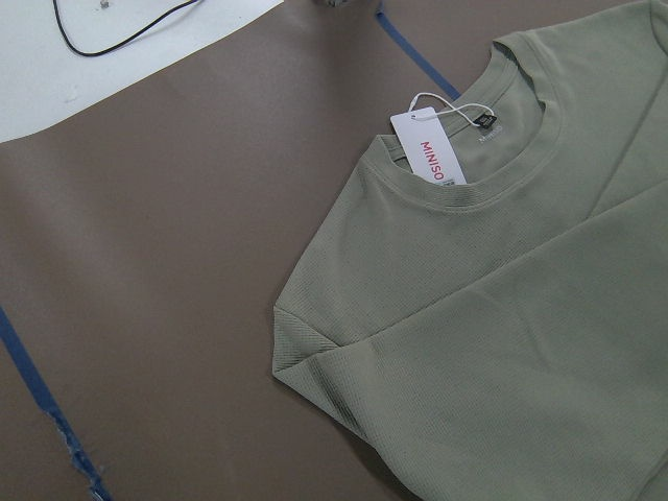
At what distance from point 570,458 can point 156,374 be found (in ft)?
0.93

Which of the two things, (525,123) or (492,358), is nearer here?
(492,358)

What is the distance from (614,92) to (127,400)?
19.00 inches

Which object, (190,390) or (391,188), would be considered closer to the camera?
(190,390)

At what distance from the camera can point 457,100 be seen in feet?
1.41

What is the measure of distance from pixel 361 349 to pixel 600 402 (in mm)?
172

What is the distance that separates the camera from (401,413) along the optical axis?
329mm

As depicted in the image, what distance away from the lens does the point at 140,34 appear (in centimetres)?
56.6

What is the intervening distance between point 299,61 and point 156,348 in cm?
27.3

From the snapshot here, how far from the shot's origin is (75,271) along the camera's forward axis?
0.35 m

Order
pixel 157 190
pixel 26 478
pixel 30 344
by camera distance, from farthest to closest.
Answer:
1. pixel 157 190
2. pixel 30 344
3. pixel 26 478

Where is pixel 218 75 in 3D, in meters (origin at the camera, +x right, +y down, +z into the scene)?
(-0.101, -0.155, 0.422)

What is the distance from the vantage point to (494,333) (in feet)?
1.16

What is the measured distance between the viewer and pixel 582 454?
325 millimetres

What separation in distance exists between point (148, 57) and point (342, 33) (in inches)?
9.63

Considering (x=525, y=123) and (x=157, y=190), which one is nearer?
(x=157, y=190)

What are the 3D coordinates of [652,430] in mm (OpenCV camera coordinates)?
(220, 122, 333)

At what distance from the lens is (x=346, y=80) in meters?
0.43

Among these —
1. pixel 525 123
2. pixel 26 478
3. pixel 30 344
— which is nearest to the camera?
pixel 26 478

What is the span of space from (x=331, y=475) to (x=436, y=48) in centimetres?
37.5

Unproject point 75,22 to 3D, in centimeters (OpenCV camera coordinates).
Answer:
(-30.3, -27.1, 56.6)

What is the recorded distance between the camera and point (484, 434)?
0.33 meters

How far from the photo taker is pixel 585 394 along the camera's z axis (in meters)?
0.34
